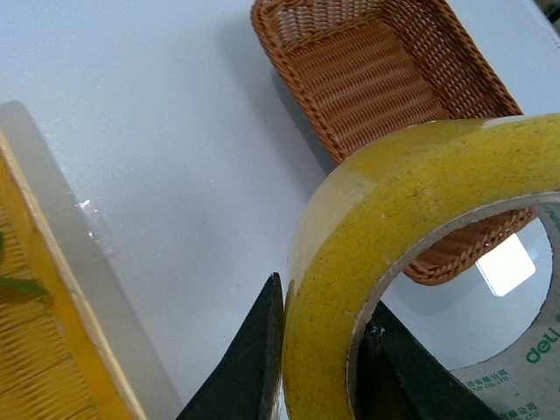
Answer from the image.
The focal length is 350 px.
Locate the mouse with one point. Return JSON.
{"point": null}
Order the spot at pixel column 24, row 185 and the spot at pixel column 514, row 247 by distance to the camera: which is closest? Return JSON.
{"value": "spot at pixel column 24, row 185"}
Range to the tape at column 411, row 202 in inches? Return JSON.
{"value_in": 2.7}
Give a pixel on any basket, and its distance along the optical axis in inches. Return JSON.
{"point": [375, 79], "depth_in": 17.6}
Compare the depth of the spot at pixel column 213, row 49 and the spot at pixel column 24, row 81; which is closer to the camera? Return JSON.
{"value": "spot at pixel column 24, row 81"}
